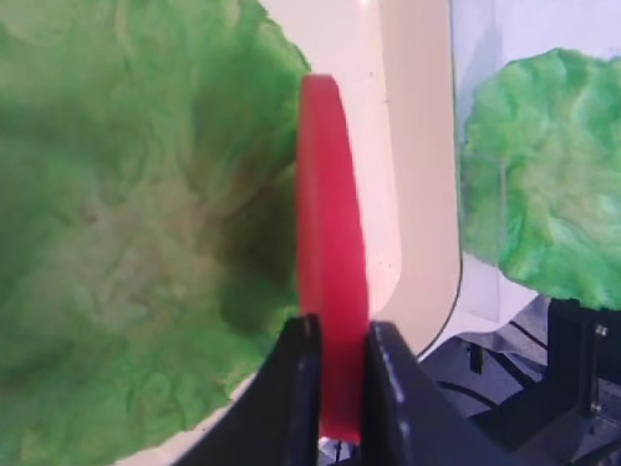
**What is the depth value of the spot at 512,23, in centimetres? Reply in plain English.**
Roughly 29.4 cm from the viewpoint.

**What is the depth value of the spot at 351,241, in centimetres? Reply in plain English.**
Roughly 10.4 cm from the viewpoint.

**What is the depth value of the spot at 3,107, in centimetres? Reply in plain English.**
Roughly 12.0 cm from the viewpoint.

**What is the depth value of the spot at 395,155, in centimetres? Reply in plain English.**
Roughly 24.6 cm from the viewpoint.

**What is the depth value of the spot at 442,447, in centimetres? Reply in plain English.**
Roughly 7.5 cm from the viewpoint.

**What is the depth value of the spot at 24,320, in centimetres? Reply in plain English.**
Roughly 13.4 cm from the viewpoint.

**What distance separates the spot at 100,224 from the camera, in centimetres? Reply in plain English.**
Roughly 14.0 cm from the viewpoint.

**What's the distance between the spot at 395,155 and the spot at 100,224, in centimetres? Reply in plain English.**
Around 13.7 cm, point to point.

